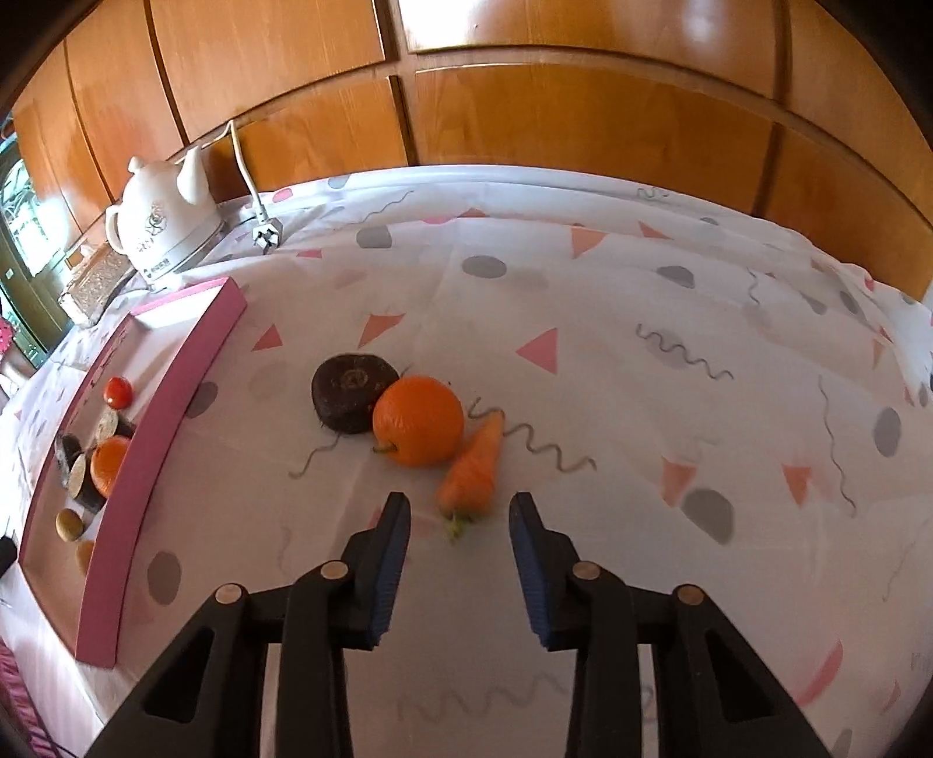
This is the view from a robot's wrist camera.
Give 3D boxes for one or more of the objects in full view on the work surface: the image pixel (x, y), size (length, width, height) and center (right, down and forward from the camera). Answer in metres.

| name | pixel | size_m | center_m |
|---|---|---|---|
| orange carrot | [466, 493] | [0.058, 0.018, 0.017] | [0.006, 0.036, 0.142] |

